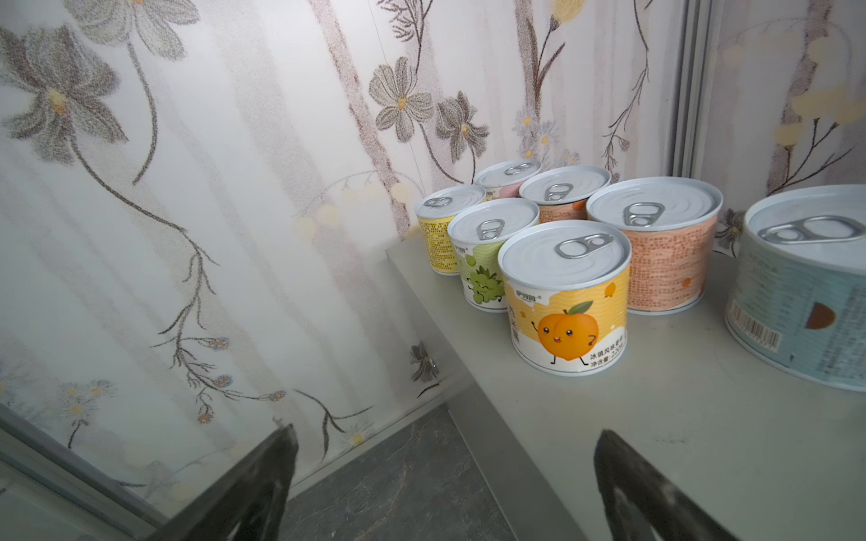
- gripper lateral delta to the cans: 7 cm to the right
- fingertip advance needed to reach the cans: 7 cm
